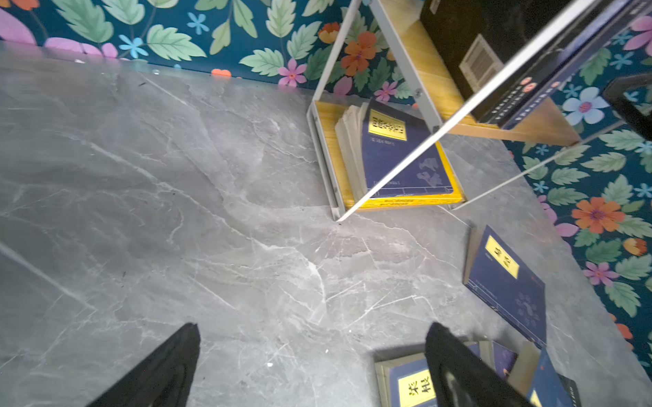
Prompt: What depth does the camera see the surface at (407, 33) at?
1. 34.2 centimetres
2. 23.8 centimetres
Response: 2. 23.8 centimetres

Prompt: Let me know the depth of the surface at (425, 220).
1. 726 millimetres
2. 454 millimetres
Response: 2. 454 millimetres

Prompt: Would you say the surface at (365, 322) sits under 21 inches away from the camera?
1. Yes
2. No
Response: 1. Yes

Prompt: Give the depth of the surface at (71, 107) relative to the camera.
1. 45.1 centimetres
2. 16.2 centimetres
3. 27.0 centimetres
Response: 3. 27.0 centimetres

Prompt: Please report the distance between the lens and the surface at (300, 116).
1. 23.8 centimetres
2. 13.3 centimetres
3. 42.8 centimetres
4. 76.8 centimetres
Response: 3. 42.8 centimetres

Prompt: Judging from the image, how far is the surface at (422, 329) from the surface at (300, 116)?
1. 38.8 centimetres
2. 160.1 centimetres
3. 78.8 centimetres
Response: 1. 38.8 centimetres

